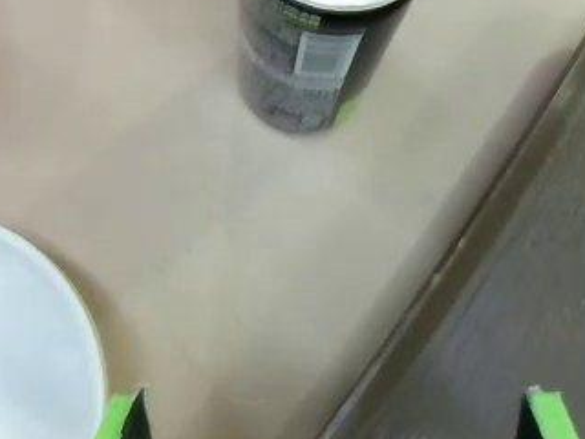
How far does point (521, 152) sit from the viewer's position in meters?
0.241

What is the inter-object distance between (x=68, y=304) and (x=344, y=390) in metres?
0.108

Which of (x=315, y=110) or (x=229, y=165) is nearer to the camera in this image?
(x=315, y=110)

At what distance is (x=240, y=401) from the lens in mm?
242

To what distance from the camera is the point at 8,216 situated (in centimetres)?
24.7

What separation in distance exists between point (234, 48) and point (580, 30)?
158 mm

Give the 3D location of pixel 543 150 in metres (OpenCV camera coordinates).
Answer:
(0.105, -0.029, 0.261)

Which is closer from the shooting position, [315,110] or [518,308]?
[315,110]

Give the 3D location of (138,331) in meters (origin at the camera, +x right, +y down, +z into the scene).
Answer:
(-0.059, 0.042, 0.244)

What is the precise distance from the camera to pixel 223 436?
9.45 inches

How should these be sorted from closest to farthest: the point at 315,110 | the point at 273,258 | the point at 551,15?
the point at 315,110 < the point at 273,258 < the point at 551,15

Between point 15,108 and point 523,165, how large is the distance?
208 millimetres

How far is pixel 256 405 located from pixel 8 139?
0.145 metres

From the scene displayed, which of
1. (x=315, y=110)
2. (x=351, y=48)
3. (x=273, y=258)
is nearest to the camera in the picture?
(x=351, y=48)

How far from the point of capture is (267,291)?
0.819 feet

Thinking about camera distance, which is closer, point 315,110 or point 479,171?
point 315,110

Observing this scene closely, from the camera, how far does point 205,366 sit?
244mm

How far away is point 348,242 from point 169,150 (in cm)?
7.9

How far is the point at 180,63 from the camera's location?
26.1cm

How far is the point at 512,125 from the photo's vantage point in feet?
0.878

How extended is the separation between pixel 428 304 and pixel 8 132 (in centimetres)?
17.8

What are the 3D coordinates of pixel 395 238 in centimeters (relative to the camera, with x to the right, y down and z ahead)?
(4.0, 0.8, 25.6)

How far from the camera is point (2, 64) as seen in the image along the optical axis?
0.838ft
